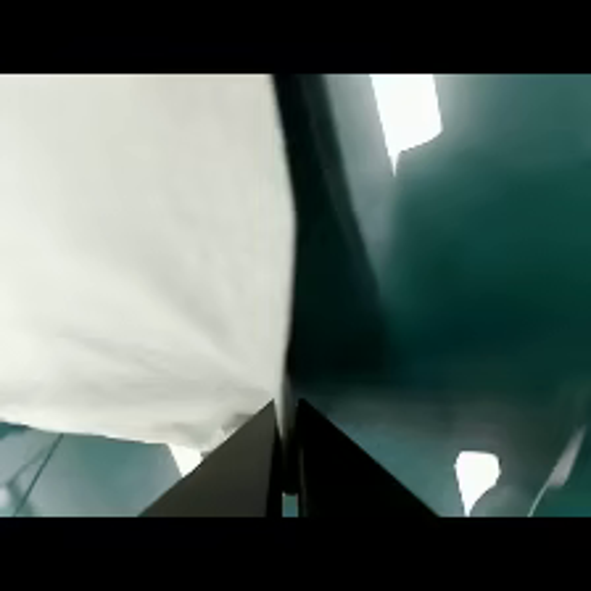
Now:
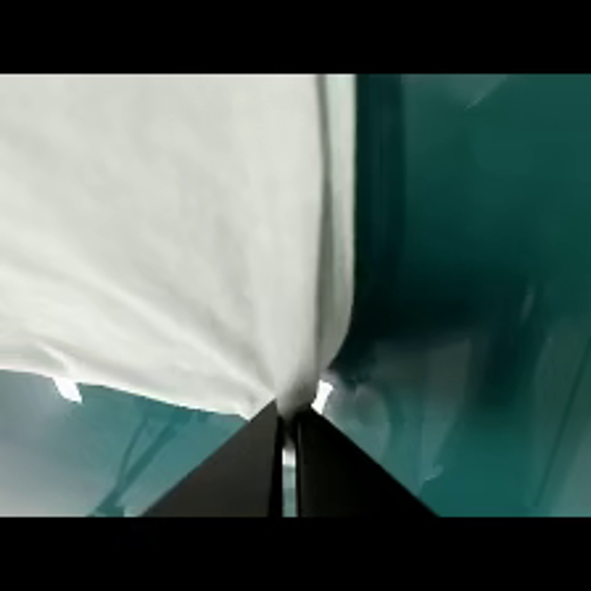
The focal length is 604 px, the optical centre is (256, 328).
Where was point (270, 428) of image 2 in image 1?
on the gripper
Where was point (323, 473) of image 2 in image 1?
on the gripper
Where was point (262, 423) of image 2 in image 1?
moved
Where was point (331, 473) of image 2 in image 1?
on the gripper
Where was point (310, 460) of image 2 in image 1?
on the gripper
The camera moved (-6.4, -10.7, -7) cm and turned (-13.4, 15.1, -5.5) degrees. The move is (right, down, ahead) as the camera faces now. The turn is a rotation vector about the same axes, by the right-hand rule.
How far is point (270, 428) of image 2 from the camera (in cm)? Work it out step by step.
Match in image 1: it moves with the camera, so can't triangulate
Depth ≈ 14.5 cm
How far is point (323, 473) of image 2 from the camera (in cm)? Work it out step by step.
Match in image 1: it moves with the camera, so can't triangulate
Depth ≈ 12.5 cm
